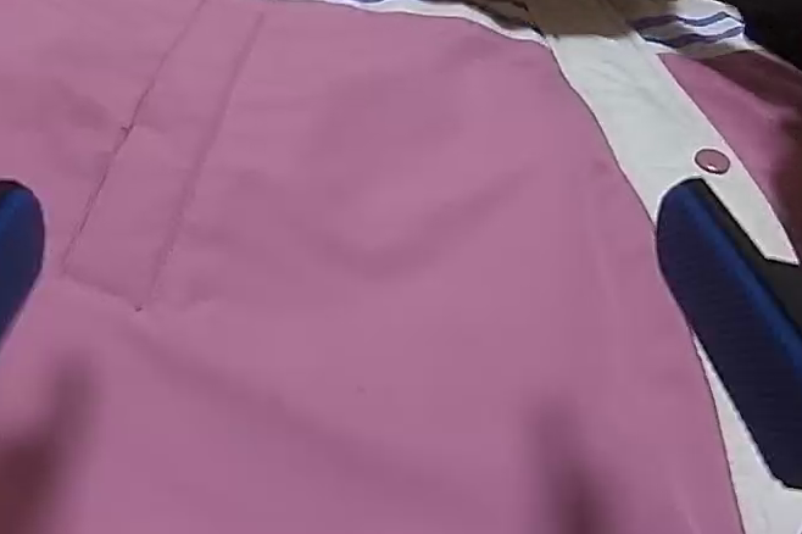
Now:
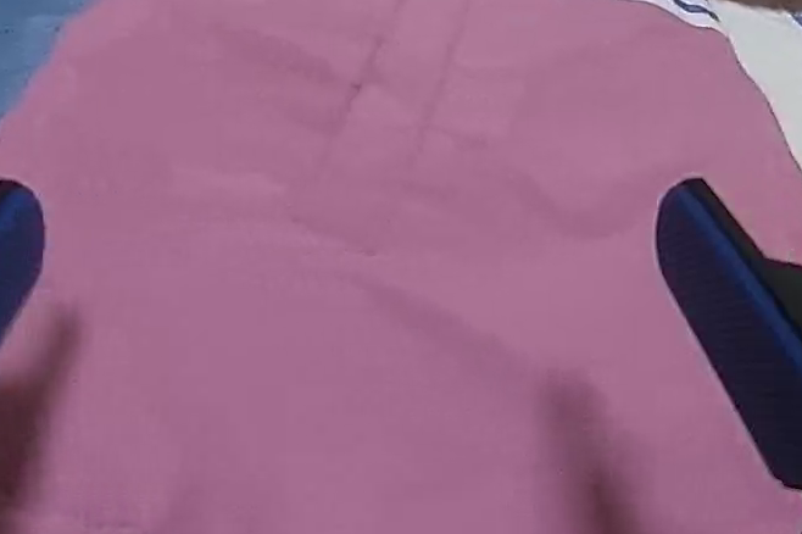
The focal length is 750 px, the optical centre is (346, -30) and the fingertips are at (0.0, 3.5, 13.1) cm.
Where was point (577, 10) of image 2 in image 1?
[382, 32]
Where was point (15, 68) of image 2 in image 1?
out of view
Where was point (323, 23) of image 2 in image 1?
[99, 64]
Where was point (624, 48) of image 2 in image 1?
[435, 68]
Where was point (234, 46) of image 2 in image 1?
[5, 92]
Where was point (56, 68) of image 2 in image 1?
out of view
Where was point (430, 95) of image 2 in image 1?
[205, 134]
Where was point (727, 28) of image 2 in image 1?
[550, 40]
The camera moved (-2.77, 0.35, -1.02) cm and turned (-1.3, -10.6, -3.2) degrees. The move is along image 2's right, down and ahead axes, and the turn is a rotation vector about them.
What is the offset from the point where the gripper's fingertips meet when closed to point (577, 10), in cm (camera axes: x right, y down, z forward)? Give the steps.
Match in image 1: (382, 32)
Lens distortion: too large to triangulate
Depth by eye ~ 28.6 cm
Right of the camera ~ 9.1 cm
Down from the camera ~ 1.6 cm
From the fingertips = (right, down, depth) - fingertips = (9.1, 1.6, 28.6) - (0.0, 3.5, 13.1) = (9.1, -1.9, 15.5) cm
Between the fingers? no
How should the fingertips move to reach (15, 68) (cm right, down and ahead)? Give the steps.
Match in image 1: out of view, so can't triangulate
Depth by eye ~ 22.5 cm
Right of the camera ~ -10.8 cm
Down from the camera ~ 3.2 cm
From the fingertips = (right, down, depth) - fingertips = (-10.8, 3.2, 22.5) - (0.0, 3.5, 13.1) = (-10.8, -0.3, 9.4) cm
Between the fingers? no
